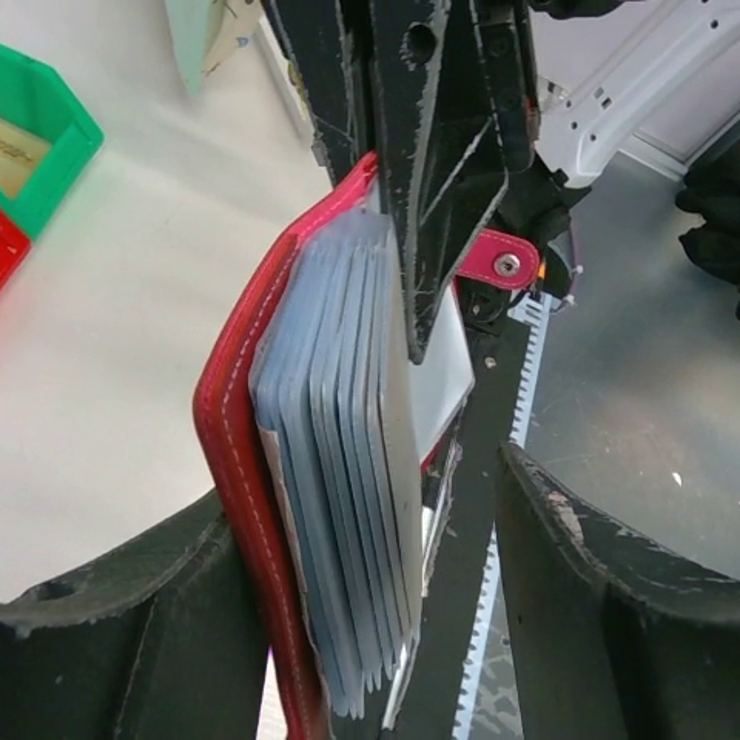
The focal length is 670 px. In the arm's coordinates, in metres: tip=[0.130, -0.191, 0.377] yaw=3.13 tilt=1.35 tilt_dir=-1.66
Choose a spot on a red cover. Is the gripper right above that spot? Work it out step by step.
Red cover: at (221, 404)
Where the gripper would land: (227, 619)
Offset right in the image: about -0.039 m
Offset up in the image: about -0.012 m (as if seen from straight overhead; perspective puts the point's pixel above the landing spot)
Image right, in the arm's axes = (cos(yaw), sin(yaw)) = (cos(3.13), sin(3.13)) = (-1.000, 0.012)
Image up, in the arm's axes = (-sin(yaw), cos(yaw)) = (-0.012, -1.000)
Move = offset right * image right + offset up * image up = -0.039 * (-1.000, 0.012) + (-0.012) * (-0.012, -1.000) = (0.039, 0.012) m
Goal = tip + move = (0.130, -0.191) + (0.039, 0.012) = (0.169, -0.179) m
Length of the move = sqrt(0.039^2 + 0.012^2) = 0.041 m
Lined up (within 0.02 m)? 0.041 >= 0.02, so no
